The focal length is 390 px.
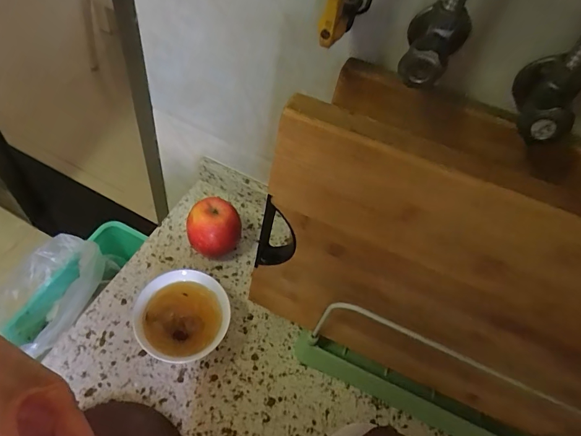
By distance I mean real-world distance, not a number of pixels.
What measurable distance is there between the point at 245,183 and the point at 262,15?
26.7 cm

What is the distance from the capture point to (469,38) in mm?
339

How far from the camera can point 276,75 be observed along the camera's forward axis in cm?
43.9

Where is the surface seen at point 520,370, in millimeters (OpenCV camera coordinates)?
(208, 139, 375)

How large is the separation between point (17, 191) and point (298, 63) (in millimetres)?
1191

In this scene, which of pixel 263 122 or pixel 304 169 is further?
pixel 263 122

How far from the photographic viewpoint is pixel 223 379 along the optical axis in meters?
0.470

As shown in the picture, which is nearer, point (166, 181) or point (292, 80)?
point (292, 80)

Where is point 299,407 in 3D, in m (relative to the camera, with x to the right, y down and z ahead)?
(0.009, 0.225, 0.465)

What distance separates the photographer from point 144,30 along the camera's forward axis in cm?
47.4

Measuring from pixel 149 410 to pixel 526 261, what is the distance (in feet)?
1.330

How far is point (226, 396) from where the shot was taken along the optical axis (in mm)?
460

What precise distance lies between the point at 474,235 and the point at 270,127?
0.315 metres

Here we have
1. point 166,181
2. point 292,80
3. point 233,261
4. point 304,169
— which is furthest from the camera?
point 166,181

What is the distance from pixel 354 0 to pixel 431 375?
15.03 inches

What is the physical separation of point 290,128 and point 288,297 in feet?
0.747

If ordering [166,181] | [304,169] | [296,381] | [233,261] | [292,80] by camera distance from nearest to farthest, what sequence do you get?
1. [304,169]
2. [292,80]
3. [296,381]
4. [233,261]
5. [166,181]

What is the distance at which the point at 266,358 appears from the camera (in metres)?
0.493

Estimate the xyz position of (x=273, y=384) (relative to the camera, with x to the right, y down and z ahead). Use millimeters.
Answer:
(-22, 204, 477)

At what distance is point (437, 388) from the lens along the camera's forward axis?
0.459 metres

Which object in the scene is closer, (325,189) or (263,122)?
(325,189)

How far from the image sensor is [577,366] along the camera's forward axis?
334 mm

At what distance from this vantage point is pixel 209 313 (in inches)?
18.56
